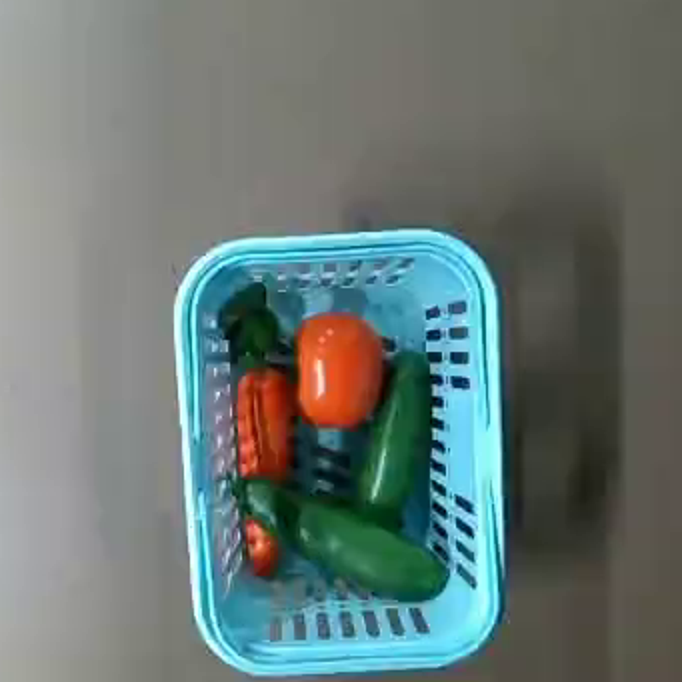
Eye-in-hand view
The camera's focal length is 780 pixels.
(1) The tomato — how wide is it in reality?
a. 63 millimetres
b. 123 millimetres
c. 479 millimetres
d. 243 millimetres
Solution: a. 63 millimetres
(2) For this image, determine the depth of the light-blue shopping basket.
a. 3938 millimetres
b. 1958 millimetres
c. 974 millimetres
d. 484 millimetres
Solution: d. 484 millimetres
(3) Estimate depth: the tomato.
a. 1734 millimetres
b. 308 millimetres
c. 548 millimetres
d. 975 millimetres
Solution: c. 548 millimetres
